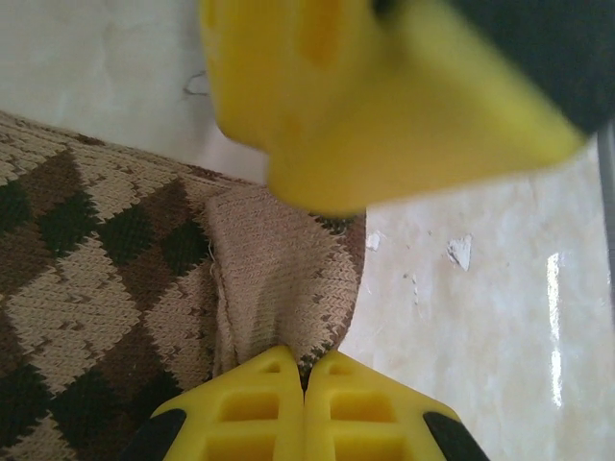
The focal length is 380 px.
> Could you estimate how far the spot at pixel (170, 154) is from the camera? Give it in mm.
112 mm
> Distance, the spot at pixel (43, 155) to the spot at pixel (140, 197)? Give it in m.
0.025 m
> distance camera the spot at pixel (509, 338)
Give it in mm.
151 mm
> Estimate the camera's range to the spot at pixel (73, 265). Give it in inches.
3.5 in
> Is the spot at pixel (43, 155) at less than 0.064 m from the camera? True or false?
false
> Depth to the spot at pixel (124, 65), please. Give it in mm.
112 mm
